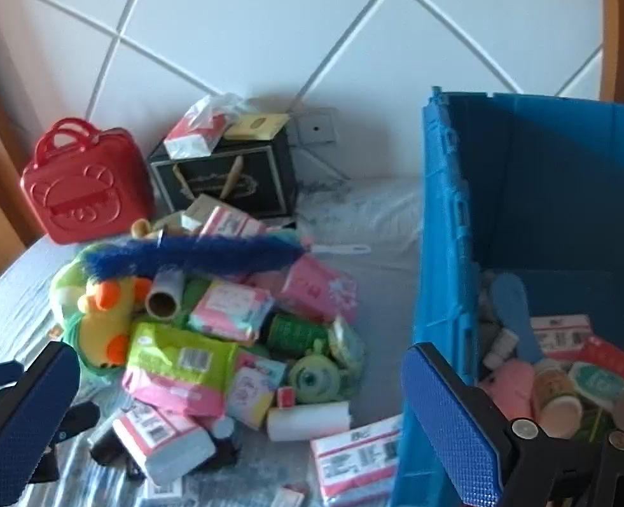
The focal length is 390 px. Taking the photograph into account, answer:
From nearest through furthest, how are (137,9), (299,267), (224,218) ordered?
(299,267)
(224,218)
(137,9)

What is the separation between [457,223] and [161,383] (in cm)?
38.1

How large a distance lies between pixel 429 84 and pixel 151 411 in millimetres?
759

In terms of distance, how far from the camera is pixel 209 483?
432 millimetres

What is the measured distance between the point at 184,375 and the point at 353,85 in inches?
24.68

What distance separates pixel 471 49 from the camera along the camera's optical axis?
0.663 m

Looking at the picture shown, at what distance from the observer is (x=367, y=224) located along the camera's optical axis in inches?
30.36

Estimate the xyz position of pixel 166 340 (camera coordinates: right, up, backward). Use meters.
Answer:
(-0.184, -0.114, -0.472)

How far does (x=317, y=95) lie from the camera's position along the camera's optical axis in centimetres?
77.4

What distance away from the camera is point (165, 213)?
891 mm

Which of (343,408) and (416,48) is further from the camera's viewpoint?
(416,48)

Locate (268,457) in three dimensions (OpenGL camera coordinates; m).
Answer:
(-0.047, -0.264, -0.456)

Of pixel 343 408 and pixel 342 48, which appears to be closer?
pixel 343 408

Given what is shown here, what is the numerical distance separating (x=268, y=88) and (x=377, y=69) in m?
0.234

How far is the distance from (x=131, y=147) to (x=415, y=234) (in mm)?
634

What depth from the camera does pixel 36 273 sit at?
2.666 feet

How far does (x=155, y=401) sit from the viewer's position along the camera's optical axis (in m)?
0.442

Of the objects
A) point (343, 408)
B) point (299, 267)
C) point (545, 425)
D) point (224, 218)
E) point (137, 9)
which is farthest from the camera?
point (137, 9)

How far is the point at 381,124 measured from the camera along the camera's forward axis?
0.802 meters

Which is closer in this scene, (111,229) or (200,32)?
(200,32)

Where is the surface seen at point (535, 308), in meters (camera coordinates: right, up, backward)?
(0.362, -0.090, -0.554)

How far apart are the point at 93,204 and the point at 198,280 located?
17.31 inches

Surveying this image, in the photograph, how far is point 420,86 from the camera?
0.732 metres
